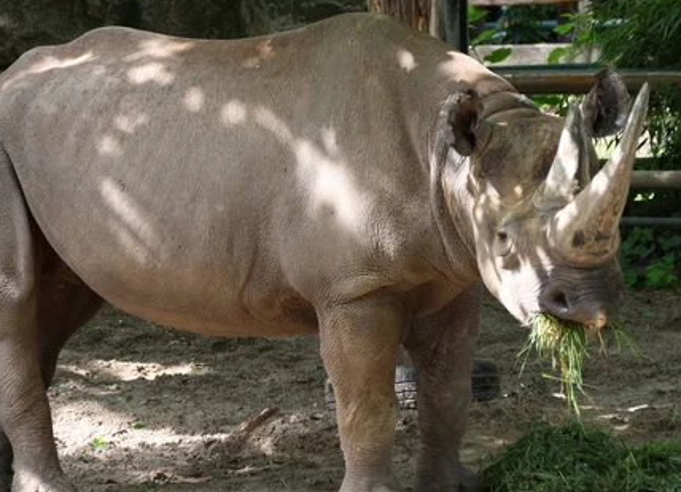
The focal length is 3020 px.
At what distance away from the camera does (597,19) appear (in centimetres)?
2109

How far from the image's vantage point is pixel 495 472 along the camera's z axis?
11813 millimetres

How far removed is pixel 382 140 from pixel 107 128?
1526mm

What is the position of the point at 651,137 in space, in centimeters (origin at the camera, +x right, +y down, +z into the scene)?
(208, -72, 2013)

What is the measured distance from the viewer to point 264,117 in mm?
11424

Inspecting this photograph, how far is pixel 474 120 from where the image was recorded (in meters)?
10.2

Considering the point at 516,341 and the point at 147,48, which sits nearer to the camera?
the point at 147,48

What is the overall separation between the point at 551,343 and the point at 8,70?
4.03 m

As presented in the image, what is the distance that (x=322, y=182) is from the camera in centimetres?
1092

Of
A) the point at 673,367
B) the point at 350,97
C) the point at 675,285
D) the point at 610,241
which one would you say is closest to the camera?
the point at 610,241

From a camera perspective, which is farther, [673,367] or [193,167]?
[673,367]

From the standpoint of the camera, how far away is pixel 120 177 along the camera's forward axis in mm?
11765

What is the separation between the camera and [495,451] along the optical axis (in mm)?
13079

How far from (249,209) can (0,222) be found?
1.38m

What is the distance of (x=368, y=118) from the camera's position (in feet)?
36.2

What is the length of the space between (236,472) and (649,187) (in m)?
6.94

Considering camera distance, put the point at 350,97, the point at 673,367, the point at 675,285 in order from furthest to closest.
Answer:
the point at 675,285 > the point at 673,367 > the point at 350,97

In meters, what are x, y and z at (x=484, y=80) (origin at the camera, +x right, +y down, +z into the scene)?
(0.53, -0.61, 11.07)

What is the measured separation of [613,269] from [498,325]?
8332mm

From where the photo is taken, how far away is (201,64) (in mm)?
12012

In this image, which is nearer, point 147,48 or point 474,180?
point 474,180

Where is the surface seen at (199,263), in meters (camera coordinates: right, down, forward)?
(-0.53, 0.07, 11.42)

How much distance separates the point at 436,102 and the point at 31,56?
9.03ft
